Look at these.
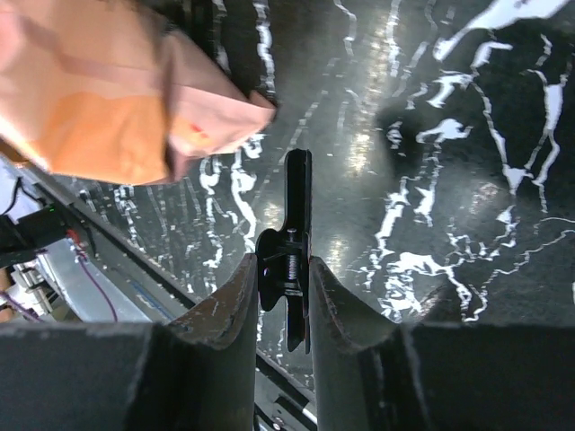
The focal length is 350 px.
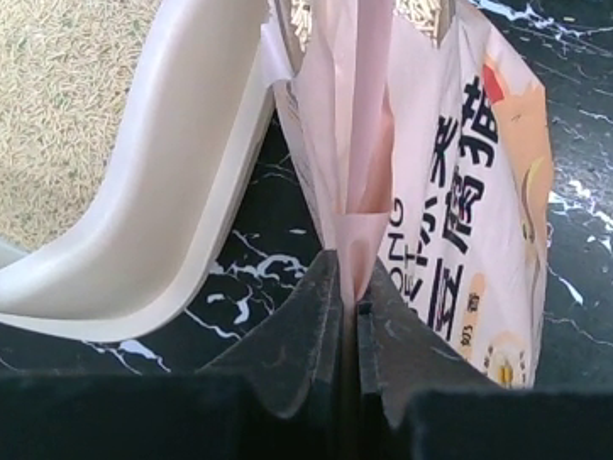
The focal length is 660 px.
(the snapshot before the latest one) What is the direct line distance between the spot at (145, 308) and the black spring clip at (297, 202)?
Around 50.1 centimetres
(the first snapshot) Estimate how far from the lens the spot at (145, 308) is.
Around 56.8 centimetres
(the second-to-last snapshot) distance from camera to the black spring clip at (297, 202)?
Around 15.5 centimetres
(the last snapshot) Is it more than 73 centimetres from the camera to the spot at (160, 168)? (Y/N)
N
